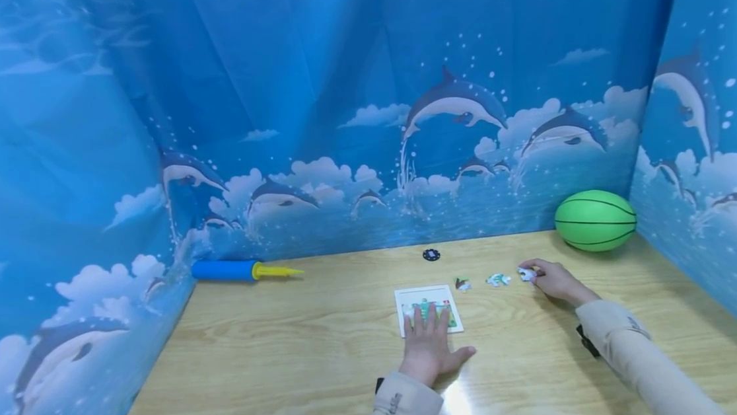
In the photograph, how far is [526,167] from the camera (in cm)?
65.7

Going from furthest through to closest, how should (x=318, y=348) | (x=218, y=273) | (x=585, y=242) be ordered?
(x=218, y=273)
(x=585, y=242)
(x=318, y=348)

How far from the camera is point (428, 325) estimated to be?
0.555 m

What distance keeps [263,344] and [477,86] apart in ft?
2.147

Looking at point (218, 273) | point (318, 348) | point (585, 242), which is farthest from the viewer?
point (218, 273)

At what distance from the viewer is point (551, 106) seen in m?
0.592

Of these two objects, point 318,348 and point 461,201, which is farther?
point 461,201

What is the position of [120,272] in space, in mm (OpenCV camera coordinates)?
(-426, 123, 523)

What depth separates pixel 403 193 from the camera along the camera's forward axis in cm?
67.7

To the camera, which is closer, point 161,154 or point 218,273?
point 161,154

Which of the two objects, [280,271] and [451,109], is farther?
[280,271]

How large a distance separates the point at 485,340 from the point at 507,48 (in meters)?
0.546

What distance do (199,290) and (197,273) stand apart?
43mm

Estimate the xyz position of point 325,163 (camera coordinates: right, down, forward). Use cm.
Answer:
(-8.6, -9.8, 62.3)

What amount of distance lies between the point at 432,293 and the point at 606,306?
274mm

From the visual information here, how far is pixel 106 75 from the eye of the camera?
1.545 feet

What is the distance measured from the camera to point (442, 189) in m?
0.664

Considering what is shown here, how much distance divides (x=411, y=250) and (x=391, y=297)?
0.477 ft

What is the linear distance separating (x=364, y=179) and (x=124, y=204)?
1.383 feet

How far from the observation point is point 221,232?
0.725 metres

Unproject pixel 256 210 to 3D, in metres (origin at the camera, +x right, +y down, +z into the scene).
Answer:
(-0.243, 0.007, 0.674)

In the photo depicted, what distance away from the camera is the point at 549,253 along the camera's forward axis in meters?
0.673

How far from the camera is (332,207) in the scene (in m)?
0.679
